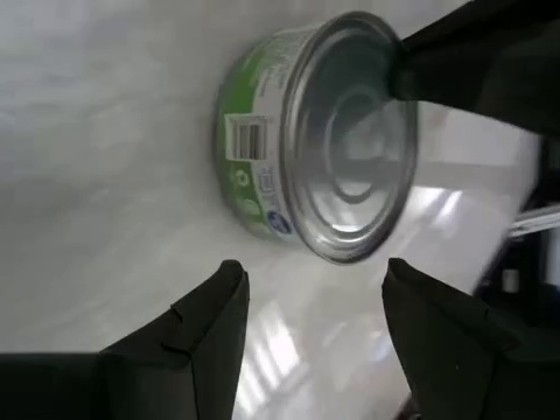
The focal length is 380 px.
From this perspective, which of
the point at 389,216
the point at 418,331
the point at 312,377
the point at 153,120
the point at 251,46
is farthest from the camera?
the point at 312,377

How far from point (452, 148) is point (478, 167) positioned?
69 millimetres

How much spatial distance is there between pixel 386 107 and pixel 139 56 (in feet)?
0.310

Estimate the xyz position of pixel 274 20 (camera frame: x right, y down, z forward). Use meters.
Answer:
(-0.002, -0.068, 0.135)

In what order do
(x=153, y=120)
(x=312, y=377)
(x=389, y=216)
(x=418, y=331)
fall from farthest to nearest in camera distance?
(x=312, y=377) > (x=389, y=216) > (x=153, y=120) > (x=418, y=331)

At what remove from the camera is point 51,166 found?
9.1 centimetres

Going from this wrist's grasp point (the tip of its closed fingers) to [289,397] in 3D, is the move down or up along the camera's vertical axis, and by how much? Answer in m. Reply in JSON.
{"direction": "down", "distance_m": 0.069}

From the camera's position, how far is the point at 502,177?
385 millimetres

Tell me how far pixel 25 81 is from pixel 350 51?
0.097 metres

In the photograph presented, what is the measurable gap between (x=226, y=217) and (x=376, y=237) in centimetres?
6.2

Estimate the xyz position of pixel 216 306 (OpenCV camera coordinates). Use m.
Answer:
(-0.013, 0.019, 0.075)

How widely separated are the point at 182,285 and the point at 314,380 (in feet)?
0.340

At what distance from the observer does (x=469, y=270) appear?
13.86 inches

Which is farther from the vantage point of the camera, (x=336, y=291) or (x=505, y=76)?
(x=336, y=291)

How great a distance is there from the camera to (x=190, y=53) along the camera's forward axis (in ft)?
0.372

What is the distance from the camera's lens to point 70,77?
0.091m

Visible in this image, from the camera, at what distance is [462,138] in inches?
11.25

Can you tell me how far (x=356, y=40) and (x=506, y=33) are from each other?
0.056 m

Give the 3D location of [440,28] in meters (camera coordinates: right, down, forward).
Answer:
(0.063, -0.071, 0.148)

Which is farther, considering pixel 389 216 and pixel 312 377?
pixel 312 377

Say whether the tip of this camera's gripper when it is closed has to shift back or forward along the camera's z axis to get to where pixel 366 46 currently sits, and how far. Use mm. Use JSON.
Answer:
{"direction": "forward", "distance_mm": 26}

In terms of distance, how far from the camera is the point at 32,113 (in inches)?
3.42

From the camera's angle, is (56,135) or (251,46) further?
(251,46)

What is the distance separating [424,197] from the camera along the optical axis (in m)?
0.252

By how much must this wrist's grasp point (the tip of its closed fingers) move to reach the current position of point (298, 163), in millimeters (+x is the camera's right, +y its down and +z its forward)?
(-4, -35, 10)

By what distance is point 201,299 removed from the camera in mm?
78

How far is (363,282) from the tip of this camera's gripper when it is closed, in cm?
11.0
